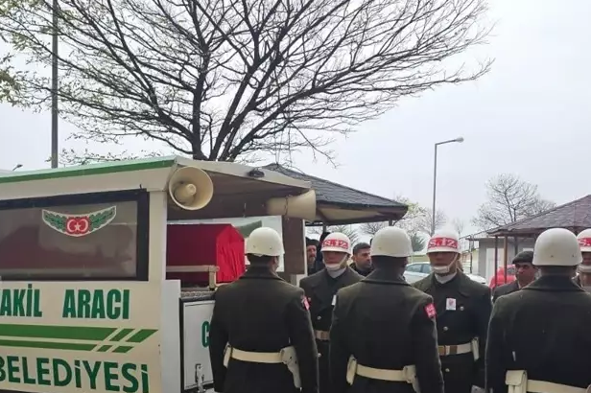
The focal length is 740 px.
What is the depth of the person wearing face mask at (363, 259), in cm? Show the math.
Edges: (360, 241), (364, 277)
Real size ≈ 34.2 cm
Size in pixels = √((364 - 360)² + (277 - 241)²) = 36 px
Depth = focal length × real size / size in pixels = 740 × 34.2 / 36 = 703.0 cm
